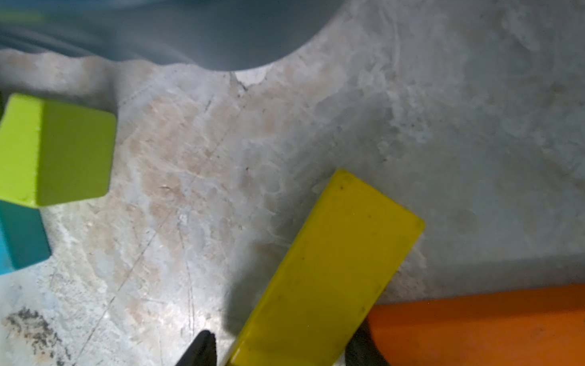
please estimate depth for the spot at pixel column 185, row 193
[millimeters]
About 98mm from the camera.
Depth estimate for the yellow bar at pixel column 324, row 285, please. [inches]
I'd say 3.4in.
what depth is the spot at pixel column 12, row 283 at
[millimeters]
The depth is 103mm.
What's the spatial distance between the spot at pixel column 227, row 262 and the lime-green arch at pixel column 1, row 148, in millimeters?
About 76mm apart.
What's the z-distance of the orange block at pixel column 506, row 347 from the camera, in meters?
About 0.085m from the camera.
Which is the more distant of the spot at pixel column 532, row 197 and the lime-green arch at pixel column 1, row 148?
Probably the spot at pixel column 532, row 197.
